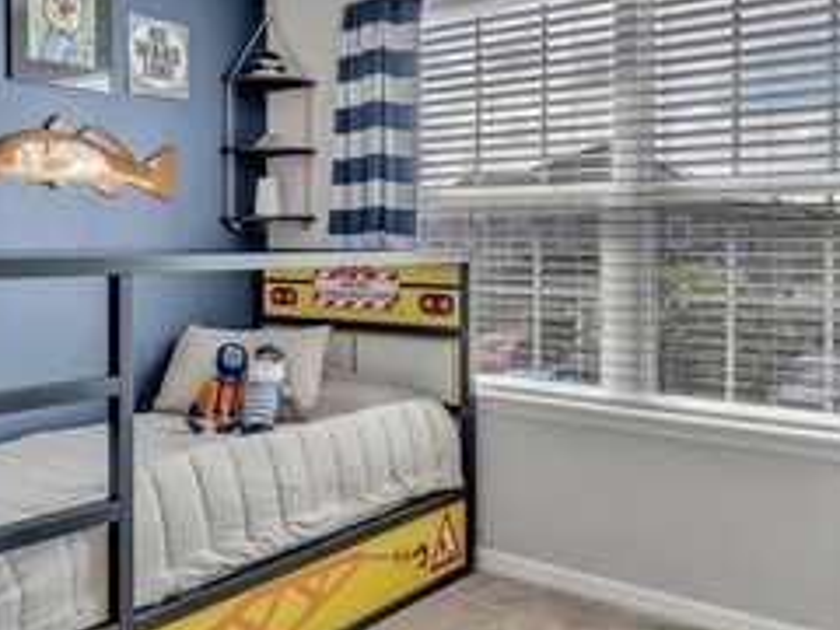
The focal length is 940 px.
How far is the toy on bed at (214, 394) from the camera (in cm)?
294.1
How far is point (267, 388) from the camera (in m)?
2.865
